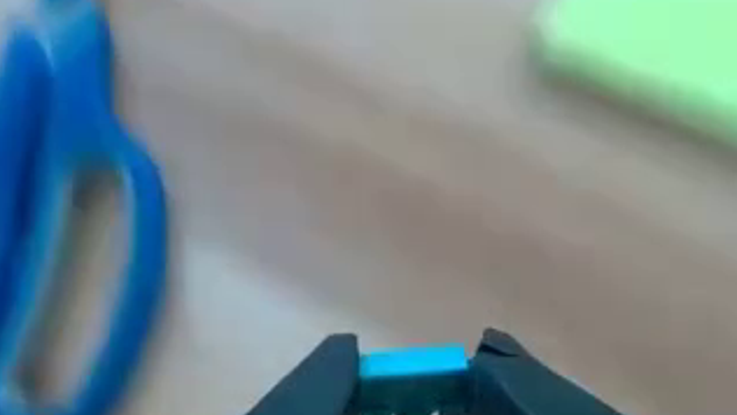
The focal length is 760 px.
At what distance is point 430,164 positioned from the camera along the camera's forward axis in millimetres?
169

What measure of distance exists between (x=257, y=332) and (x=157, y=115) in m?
0.060

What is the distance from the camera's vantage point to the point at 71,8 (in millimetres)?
190

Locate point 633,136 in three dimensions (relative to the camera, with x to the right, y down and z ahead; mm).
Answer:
(57, -15, 165)

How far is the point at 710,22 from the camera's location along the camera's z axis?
0.172m

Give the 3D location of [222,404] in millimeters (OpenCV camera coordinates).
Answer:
(-31, 42, 157)

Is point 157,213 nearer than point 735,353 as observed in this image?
No

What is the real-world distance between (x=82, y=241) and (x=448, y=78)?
0.092 metres

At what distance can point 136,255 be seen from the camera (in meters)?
0.163

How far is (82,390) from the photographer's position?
15.5 centimetres

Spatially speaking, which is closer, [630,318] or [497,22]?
[630,318]

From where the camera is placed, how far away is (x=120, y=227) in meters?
0.173

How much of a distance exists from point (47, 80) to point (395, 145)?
85 millimetres

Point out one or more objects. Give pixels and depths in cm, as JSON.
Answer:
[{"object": "small blue binder clip", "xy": [413, 371], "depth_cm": 10.0}]

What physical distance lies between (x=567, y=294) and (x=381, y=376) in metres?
0.069

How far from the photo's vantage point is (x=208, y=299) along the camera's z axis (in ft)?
0.542

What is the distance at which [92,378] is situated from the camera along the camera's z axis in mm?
155
